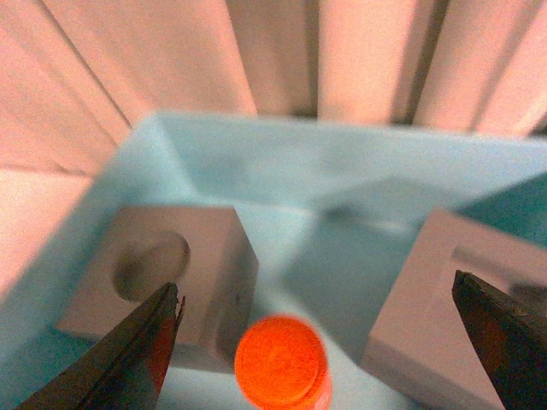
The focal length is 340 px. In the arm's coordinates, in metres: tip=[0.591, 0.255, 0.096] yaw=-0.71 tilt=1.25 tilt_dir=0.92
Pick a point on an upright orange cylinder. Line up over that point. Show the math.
Upright orange cylinder: at (282, 363)
Spot straight below the gripper: (315, 363)
Offset right in the image: about -0.016 m
Offset up in the image: about 0.001 m
Image right, in the arm's axes = (cos(yaw), sin(yaw)) = (cos(-0.71), sin(-0.71)) = (0.758, -0.652)
Image up, in the arm's axes = (-sin(yaw), cos(yaw)) = (0.652, 0.758)
Move = offset right * image right + offset up * image up = -0.016 * (0.758, -0.652) + 0.001 * (0.652, 0.758) = (-0.011, 0.011) m
New position = tip + move = (0.591, 0.255) + (-0.011, 0.011) = (0.580, 0.266) m
Length of the move = sqrt((-0.011)^2 + 0.011^2) = 0.016 m
Already lined up (within 0.02 m)? 0.016 < 0.02, so yes
